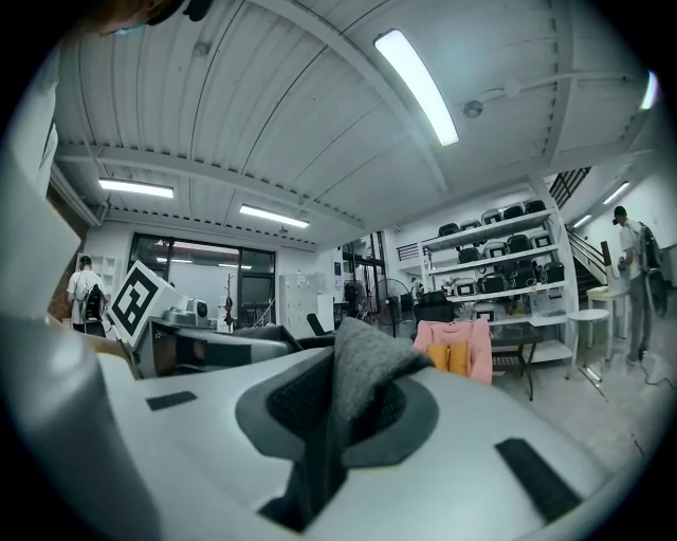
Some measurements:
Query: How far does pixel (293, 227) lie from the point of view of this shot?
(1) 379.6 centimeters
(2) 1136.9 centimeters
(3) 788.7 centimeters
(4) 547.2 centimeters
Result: (1)
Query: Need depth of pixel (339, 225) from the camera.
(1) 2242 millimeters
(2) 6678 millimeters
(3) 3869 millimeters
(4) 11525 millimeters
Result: (3)
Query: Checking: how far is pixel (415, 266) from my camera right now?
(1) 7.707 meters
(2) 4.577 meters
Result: (1)
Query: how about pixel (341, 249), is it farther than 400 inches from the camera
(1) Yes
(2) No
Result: (2)
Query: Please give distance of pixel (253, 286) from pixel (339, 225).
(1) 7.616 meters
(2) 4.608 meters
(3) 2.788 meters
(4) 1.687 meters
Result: (3)
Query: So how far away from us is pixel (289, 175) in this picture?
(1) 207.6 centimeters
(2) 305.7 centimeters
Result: (1)
